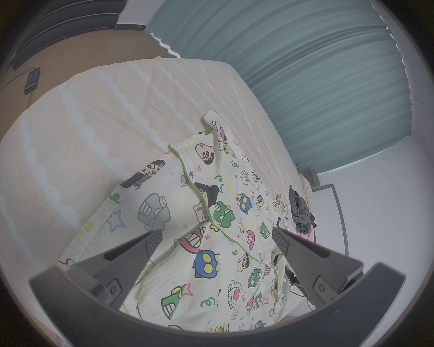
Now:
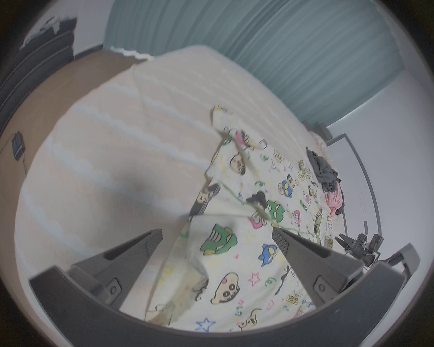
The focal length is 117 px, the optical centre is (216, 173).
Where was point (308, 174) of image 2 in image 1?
[284, 209]
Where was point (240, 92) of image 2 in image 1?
[242, 115]
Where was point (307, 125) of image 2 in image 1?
[299, 168]
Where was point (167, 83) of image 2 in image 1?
[178, 82]
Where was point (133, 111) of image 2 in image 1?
[138, 93]
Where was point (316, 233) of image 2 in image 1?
[274, 266]
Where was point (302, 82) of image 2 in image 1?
[306, 126]
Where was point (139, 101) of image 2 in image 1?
[147, 87]
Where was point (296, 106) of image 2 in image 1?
[294, 146]
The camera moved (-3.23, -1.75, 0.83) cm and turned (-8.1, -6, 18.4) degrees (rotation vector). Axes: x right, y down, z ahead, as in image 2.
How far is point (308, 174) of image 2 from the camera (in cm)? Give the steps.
Match in image 1: (284, 209)
Lens distortion: too large to triangulate
Depth ~ 43.5 cm
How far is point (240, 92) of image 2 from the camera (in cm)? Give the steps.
Match in image 1: (242, 115)
Lens distortion: too large to triangulate
Depth ~ 41.0 cm
